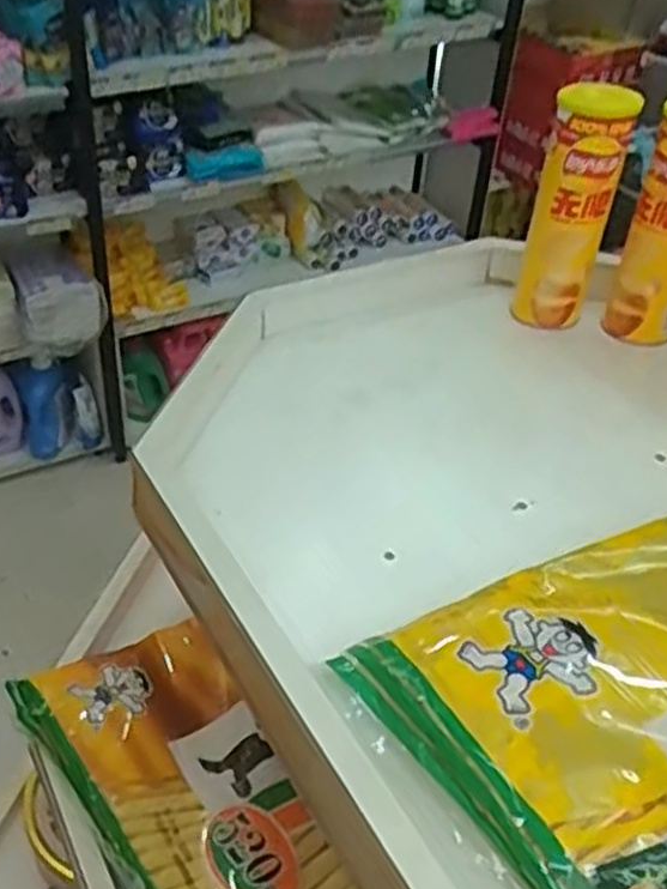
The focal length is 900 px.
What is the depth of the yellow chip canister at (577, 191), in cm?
82.5
